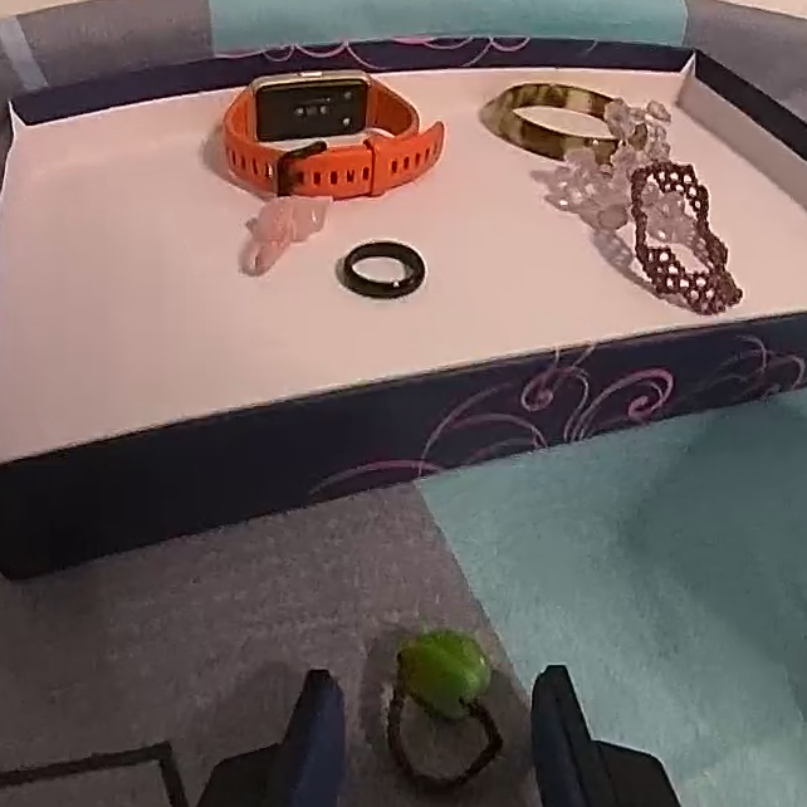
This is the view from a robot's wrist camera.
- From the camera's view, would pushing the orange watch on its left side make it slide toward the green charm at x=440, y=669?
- yes
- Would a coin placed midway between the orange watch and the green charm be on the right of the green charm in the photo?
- no
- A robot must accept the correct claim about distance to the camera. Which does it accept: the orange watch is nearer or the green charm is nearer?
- the green charm is nearer
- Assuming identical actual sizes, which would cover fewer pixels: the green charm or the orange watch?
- the orange watch
